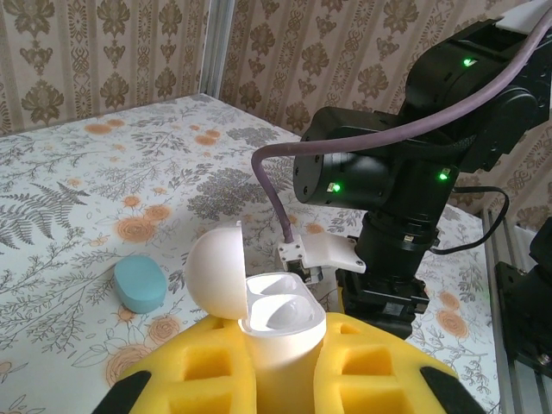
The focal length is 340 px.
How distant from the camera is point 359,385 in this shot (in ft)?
0.197

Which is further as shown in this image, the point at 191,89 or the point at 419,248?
the point at 191,89

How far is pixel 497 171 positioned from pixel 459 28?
289 mm

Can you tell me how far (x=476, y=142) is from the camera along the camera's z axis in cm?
21.5

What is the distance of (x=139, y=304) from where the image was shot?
11.85 inches

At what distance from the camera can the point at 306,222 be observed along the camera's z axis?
1.657ft

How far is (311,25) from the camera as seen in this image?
731 millimetres

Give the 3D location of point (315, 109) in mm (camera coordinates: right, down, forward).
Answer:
(87, -236, 805)

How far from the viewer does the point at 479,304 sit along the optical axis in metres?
0.453

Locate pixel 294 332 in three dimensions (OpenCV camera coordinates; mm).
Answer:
(3, 28, 74)

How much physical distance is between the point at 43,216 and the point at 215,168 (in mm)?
256

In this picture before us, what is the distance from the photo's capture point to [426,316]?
0.408 meters

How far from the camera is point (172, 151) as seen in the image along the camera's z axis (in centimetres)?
57.1

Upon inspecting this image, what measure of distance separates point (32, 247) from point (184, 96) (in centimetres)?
60.6

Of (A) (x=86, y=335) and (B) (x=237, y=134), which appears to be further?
(B) (x=237, y=134)

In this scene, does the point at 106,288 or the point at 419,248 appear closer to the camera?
the point at 419,248

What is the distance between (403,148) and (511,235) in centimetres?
56.7

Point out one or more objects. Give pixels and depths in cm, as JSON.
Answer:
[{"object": "open white charging case", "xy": [278, 317], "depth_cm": 8.3}]
